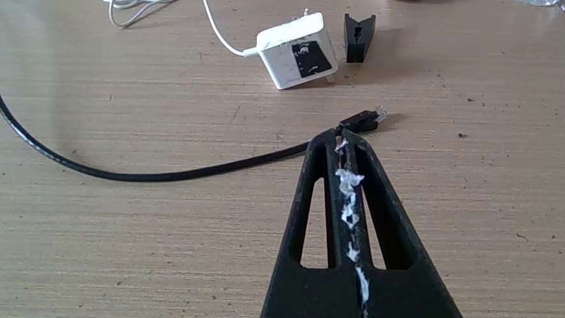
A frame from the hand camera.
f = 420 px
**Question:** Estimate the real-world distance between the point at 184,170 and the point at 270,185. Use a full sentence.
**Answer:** The vector from the point at 184,170 to the point at 270,185 has a length of 0.066 meters.

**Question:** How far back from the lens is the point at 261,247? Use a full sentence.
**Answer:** In camera coordinates, the point at 261,247 has a depth of 0.260 meters.

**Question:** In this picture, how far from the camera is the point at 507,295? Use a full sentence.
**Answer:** Seen from the camera, the point at 507,295 lies at a depth of 0.244 meters.

